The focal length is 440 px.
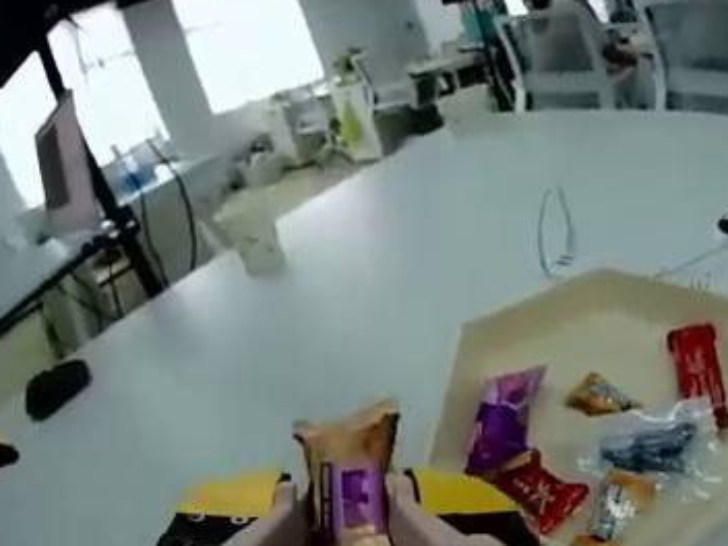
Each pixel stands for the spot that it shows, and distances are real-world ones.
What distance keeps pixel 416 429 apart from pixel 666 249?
274 mm

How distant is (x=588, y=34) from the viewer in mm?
1432

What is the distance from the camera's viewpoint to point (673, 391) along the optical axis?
0.203 metres

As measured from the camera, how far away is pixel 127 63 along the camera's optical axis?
377.0cm

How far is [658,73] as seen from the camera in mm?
1301

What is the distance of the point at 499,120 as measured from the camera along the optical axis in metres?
0.885

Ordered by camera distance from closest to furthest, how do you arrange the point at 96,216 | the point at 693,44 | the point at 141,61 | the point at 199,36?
1. the point at 96,216
2. the point at 693,44
3. the point at 141,61
4. the point at 199,36

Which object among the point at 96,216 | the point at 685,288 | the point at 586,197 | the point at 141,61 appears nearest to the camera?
the point at 685,288

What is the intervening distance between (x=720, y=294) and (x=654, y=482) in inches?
5.53

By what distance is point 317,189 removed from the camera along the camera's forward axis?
3.745 meters

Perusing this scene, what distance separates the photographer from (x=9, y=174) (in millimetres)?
3003

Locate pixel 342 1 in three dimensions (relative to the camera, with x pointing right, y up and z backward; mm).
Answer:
(-275, 3799, -5272)

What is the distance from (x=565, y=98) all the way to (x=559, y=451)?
1932 millimetres

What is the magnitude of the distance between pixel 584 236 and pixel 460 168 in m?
0.321

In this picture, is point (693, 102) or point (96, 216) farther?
point (693, 102)

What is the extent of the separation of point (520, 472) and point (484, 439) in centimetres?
2.9

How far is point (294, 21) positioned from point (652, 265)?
576.1cm

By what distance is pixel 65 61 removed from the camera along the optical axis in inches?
129.76

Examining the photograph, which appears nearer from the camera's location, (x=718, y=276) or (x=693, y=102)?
(x=718, y=276)

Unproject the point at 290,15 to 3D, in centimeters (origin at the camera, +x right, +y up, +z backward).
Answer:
(-92.2, 331.8, -488.9)

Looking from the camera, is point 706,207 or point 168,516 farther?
point 706,207

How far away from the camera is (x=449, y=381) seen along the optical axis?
0.798 feet

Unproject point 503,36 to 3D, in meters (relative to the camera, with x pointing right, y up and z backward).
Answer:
(0.643, 1.072, -1.711)
